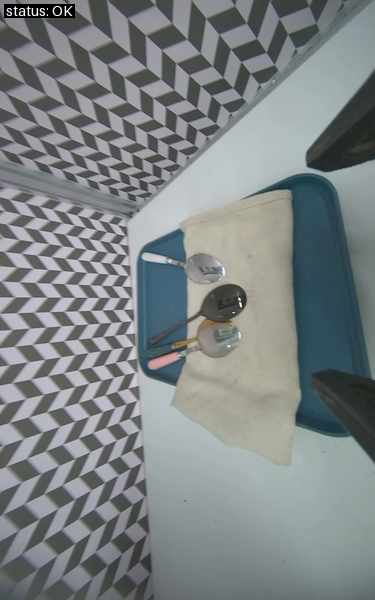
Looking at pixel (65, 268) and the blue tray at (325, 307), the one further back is pixel (65, 268).
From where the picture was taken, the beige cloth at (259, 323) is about 210 mm away.
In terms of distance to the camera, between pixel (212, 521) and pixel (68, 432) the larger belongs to pixel (68, 432).
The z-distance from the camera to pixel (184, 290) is 321 mm.
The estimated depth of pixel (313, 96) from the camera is 211 mm.
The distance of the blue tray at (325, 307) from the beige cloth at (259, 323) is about 57 mm.
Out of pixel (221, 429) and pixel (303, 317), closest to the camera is pixel (303, 317).
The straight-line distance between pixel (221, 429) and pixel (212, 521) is 151 mm.
